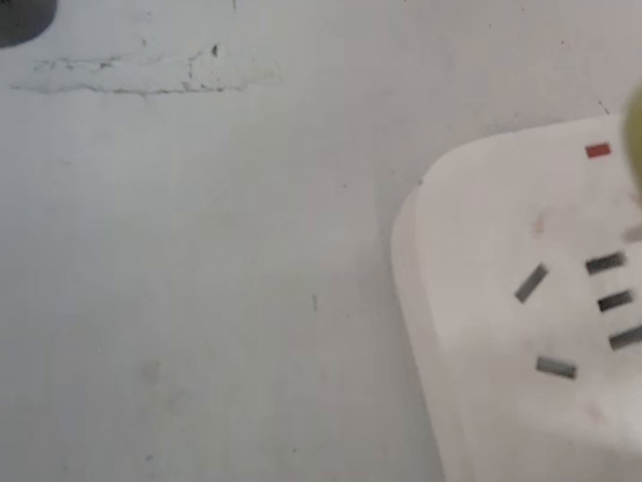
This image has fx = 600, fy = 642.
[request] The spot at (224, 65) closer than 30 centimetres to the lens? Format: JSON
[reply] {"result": true}
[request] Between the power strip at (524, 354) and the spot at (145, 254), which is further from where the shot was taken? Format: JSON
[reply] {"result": "spot at (145, 254)"}
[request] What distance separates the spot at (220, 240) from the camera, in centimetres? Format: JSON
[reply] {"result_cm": 11.8}
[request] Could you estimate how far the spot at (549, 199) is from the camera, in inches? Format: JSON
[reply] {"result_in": 4.1}
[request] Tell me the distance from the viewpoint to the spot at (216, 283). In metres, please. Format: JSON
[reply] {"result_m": 0.117}
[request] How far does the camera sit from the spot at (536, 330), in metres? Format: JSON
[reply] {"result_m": 0.098}
